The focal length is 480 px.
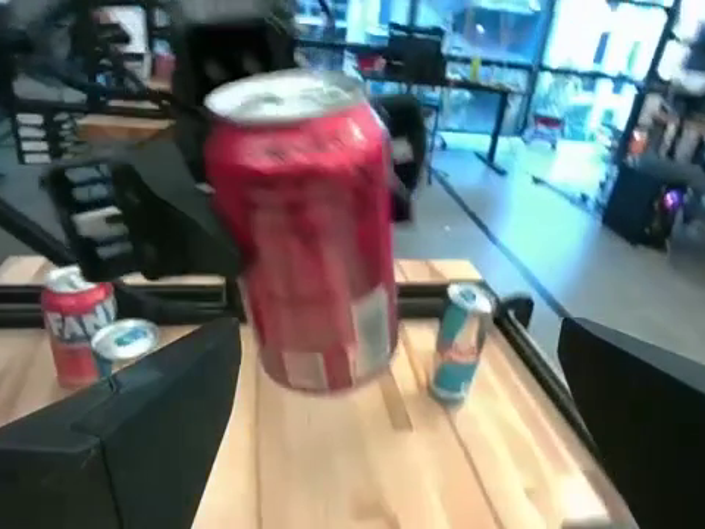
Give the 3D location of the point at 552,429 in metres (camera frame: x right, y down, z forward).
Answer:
(0.229, 0.188, 0.536)

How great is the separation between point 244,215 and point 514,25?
5.009 m

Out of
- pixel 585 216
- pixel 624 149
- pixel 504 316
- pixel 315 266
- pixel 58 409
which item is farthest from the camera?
pixel 624 149

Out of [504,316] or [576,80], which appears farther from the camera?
[576,80]

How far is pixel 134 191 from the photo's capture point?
20.0 cm

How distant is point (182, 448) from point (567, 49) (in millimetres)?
5240

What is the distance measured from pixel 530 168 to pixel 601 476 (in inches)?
173.20

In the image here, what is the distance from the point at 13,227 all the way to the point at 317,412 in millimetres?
409

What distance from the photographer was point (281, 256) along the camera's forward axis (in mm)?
161

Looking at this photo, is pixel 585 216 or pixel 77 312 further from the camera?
pixel 585 216

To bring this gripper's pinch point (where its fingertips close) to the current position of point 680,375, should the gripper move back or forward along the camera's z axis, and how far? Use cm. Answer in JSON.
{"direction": "back", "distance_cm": 3.5}

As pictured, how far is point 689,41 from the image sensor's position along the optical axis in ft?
11.278

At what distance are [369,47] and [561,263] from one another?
2442 mm

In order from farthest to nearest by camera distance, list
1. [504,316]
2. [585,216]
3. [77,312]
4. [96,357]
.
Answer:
[585,216] → [504,316] → [77,312] → [96,357]

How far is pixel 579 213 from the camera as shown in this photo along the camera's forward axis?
3666 mm

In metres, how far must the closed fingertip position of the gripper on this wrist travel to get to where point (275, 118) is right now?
0.083

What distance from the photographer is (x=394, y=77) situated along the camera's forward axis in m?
4.116

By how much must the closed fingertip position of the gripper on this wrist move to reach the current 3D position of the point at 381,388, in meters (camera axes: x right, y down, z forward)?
(0.021, 0.131, 0.466)

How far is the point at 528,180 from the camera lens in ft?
14.138

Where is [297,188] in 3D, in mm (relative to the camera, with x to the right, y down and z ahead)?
(-17, -23, 147)

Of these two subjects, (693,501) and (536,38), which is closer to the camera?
(693,501)

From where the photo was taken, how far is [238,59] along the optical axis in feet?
0.755

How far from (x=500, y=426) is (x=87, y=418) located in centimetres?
53.8

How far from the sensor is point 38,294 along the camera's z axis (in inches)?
26.01

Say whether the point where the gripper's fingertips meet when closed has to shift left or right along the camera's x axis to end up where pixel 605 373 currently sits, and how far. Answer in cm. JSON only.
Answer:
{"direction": "right", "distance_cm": 3.3}

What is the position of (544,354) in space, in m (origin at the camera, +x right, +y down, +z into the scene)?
(0.260, 0.122, 0.636)

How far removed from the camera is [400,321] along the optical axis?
702mm
